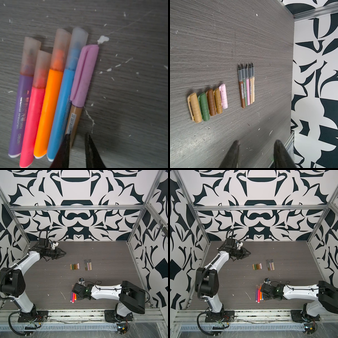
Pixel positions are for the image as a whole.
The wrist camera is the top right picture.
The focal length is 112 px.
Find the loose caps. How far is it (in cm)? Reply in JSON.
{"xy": [206, 105], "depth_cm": 24.1}
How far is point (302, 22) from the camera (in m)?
0.720
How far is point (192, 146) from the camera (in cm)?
23.3
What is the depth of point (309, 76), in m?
0.730
